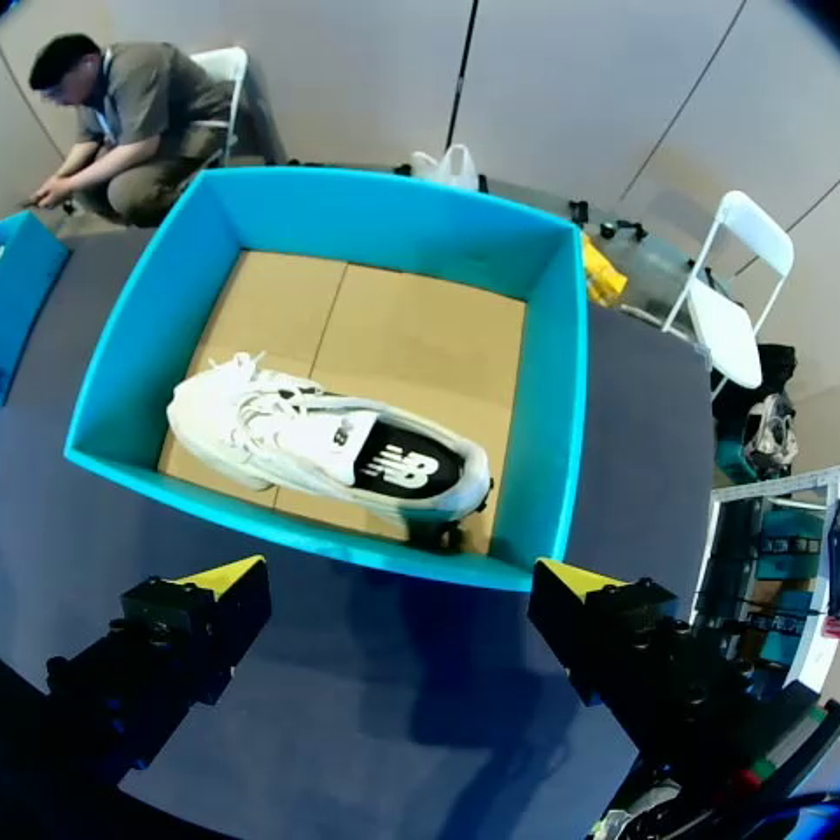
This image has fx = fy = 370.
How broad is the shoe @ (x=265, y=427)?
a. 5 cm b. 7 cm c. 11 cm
b. 7 cm
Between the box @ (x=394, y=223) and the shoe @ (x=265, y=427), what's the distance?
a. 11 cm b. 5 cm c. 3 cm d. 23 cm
d. 23 cm
